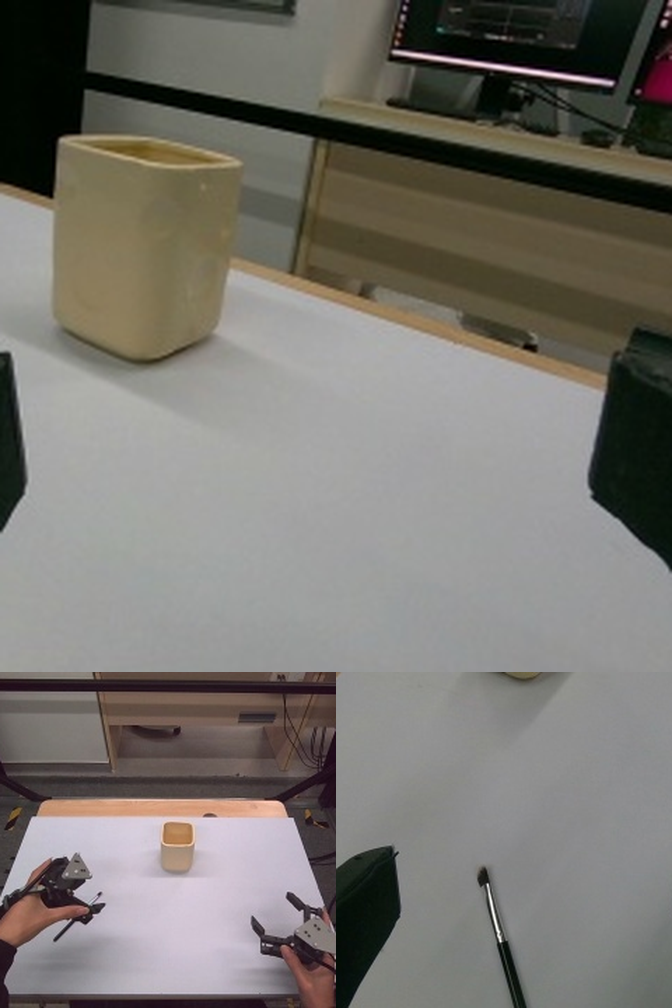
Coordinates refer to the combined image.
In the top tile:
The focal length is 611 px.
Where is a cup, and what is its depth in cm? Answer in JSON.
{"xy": [144, 245], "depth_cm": 30.3}
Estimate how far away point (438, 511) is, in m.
0.26
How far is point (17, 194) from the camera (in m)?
0.72
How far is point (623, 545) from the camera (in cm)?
25.6
